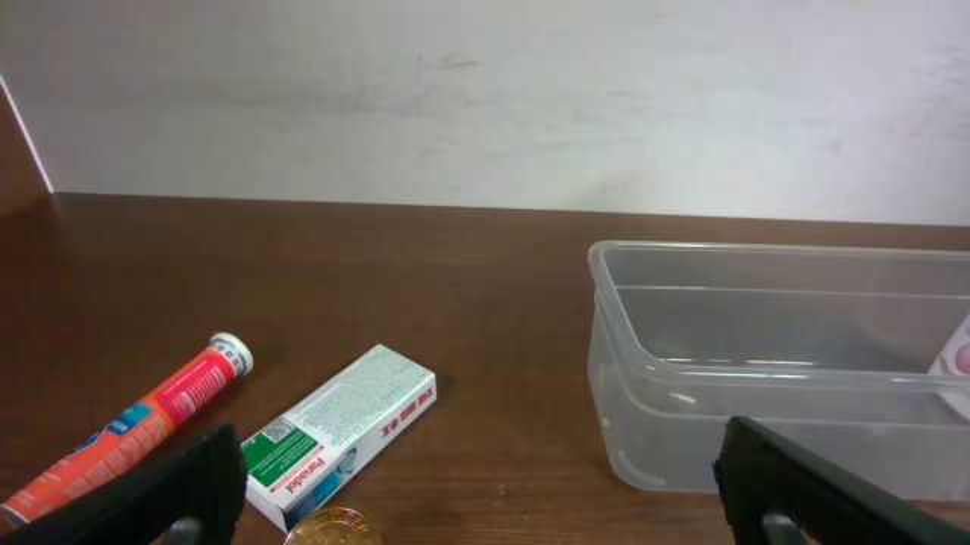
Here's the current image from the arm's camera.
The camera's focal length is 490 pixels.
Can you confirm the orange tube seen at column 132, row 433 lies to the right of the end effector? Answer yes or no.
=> no
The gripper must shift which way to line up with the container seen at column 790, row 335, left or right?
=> right
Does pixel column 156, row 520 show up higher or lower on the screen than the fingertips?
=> lower
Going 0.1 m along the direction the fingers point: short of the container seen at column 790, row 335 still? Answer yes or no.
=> yes
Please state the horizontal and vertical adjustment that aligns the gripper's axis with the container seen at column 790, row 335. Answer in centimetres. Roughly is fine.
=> 23 cm right; 13 cm down
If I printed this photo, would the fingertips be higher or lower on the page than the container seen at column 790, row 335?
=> lower
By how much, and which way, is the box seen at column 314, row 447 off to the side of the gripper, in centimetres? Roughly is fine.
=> 9 cm left
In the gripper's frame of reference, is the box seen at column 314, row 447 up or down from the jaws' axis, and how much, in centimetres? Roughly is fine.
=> 13 cm down
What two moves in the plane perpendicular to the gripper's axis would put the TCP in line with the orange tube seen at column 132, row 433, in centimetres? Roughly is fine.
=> 20 cm left; 13 cm down
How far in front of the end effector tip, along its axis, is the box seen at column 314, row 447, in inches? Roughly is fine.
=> 5 in
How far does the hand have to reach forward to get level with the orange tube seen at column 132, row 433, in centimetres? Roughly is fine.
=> 14 cm
